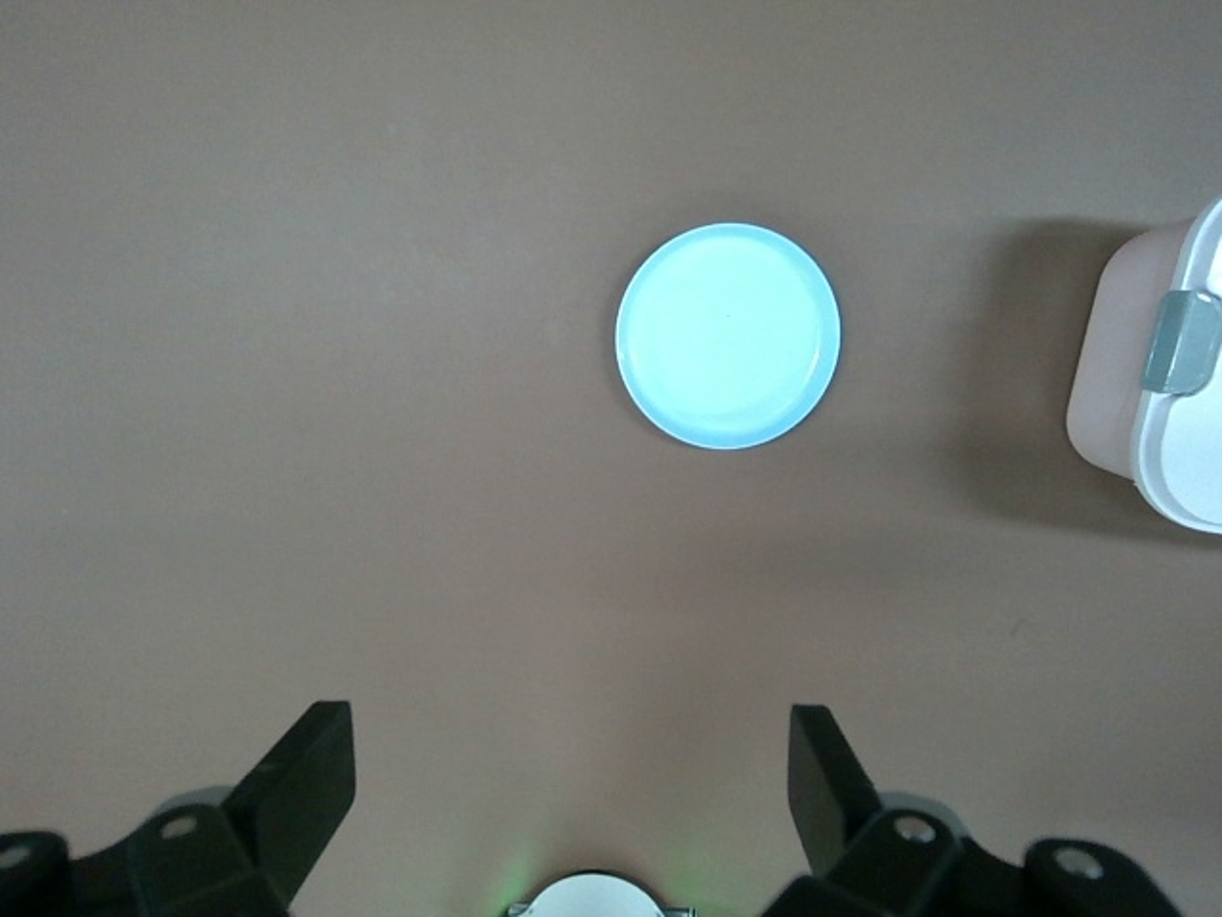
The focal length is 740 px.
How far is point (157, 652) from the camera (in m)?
0.70
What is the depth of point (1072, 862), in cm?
9.6
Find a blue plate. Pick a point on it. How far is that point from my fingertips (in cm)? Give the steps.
Where the fingertips would meet: pixel (570, 746), depth ≈ 16.4 cm
Blue plate: pixel (728, 329), depth ≈ 62.5 cm
Ahead = object depth - fingertip depth = 62.5 - 16.4 = 46.1 cm
Right of the fingertips ≈ 10.4 cm
Down from the fingertips ≈ -17.8 cm
Total distance = √(ahead² + right² + down²) = √(46.1² + 10.4² + (-17.8)²) = 50.5 cm
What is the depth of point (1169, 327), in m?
0.47
